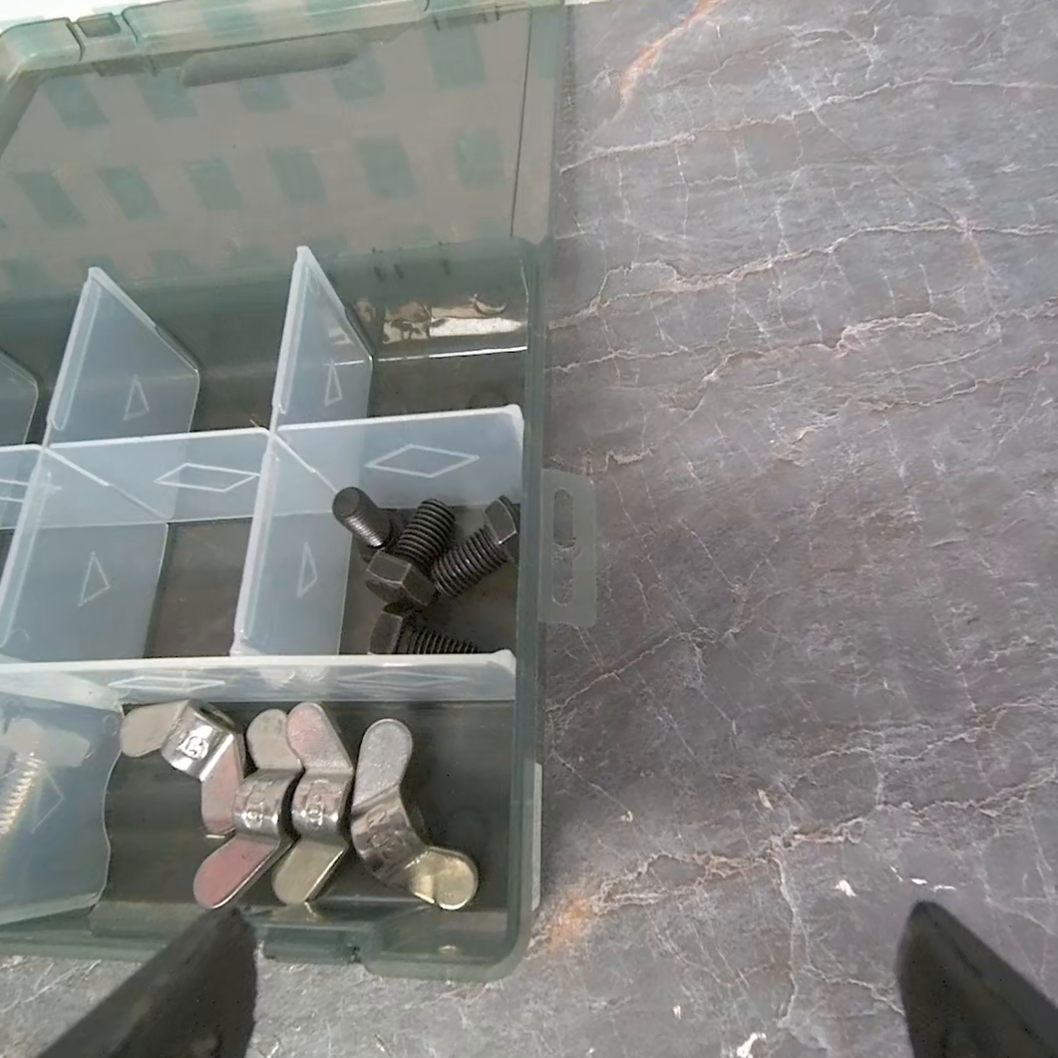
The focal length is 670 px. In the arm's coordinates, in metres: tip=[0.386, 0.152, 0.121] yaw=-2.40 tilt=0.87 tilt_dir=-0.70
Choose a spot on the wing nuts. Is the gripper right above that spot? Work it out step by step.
Wing nuts: at (306, 807)
Spot straight below the gripper: (622, 910)
Gap right in the picture ≈ -0.088 m
Gap up in the picture ≈ 0.027 m
Picture right, in the arm's axes = (cos(yaw), sin(yaw)) = (cos(-2.40), sin(-2.40)) = (-0.737, -0.675)
Picture up, in the arm's axes = (-sin(yaw), cos(yaw)) = (0.675, -0.737)
Move = gap right × picture right + gap up × picture up = -0.088 × (-0.737, -0.675) + 0.027 × (0.675, -0.737) = (0.083, 0.040) m
New position = tip + move = (0.386, 0.152) + (0.083, 0.040) = (0.469, 0.192) m
Length of the move = √(0.083² + 0.040²) = 0.092 m
Lined up (within 0.02 m)? 0.092 ≥ 0.02, so no
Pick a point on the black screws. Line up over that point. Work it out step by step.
Black screws: at (432, 559)
Spot straight below the gripper: (622, 910)
Gap right in the picture ≈ -0.057 m
Gap up in the picture ≈ 0.099 m
Picture right, in the arm's axes = (cos(yaw), sin(yaw)) = (cos(-2.40), sin(-2.40)) = (-0.737, -0.675)
Picture up, in the arm's axes = (-sin(yaw), cos(yaw)) = (0.675, -0.737)
Move = gap right × picture right + gap up × picture up = -0.057 × (-0.737, -0.675) + 0.099 × (0.675, -0.737) = (0.109, -0.034) m
New position = tip + move = (0.386, 0.152) + (0.109, -0.034) = (0.495, 0.118) m
Length of the move = √(0.109² + (-0.034)²) = 0.114 m
Lined up before the move (within 0.02 m)? 0.114 ≥ 0.02, so no
